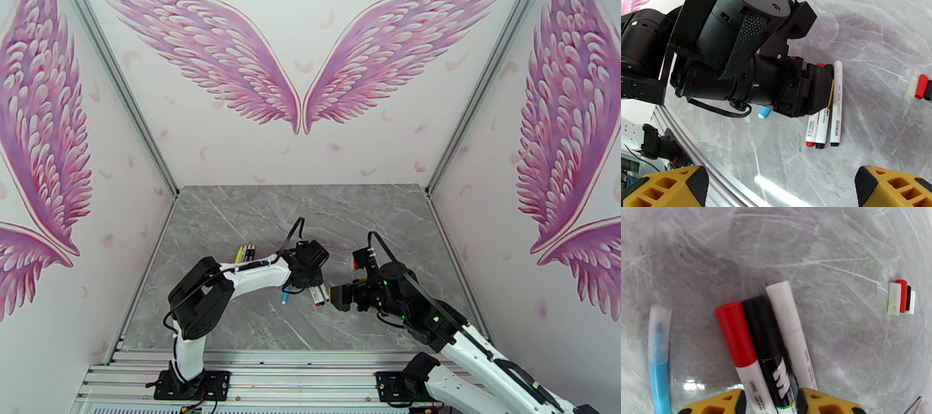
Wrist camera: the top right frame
- how much to nudge the hand left or right for the loose caps @ (923,87)
Use metres. Reply in plain English.
- Should be 0.222 m to the right.
- How far must the jaws travel forward to reach the level of the loose caps @ (923,87)? Use metres. Reply in plain English.
- Roughly 0.127 m.
